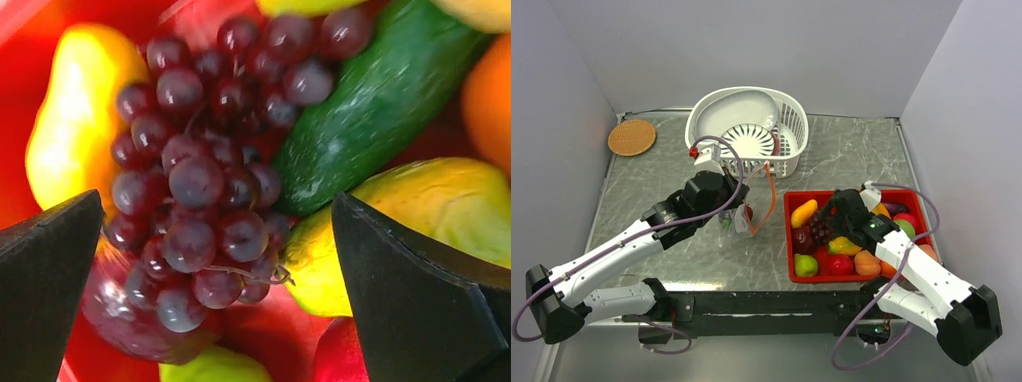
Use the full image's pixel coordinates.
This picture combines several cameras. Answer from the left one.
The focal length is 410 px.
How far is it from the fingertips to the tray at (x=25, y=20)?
Roughly 118 millimeters

